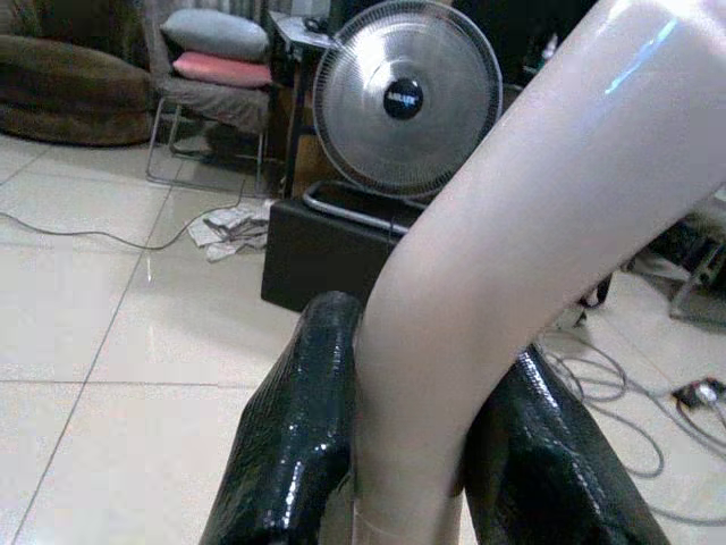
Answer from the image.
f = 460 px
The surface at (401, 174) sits 41.7 inches from the camera.
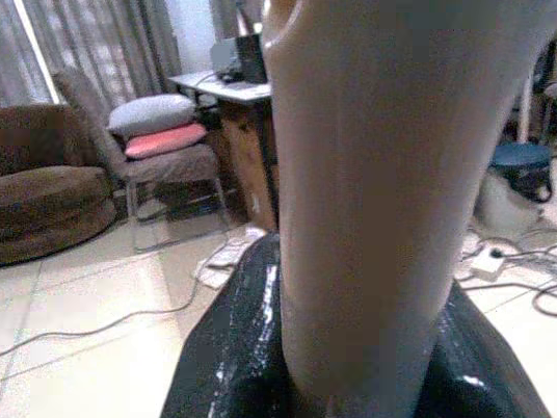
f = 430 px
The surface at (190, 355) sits 2.4 inches from the camera.
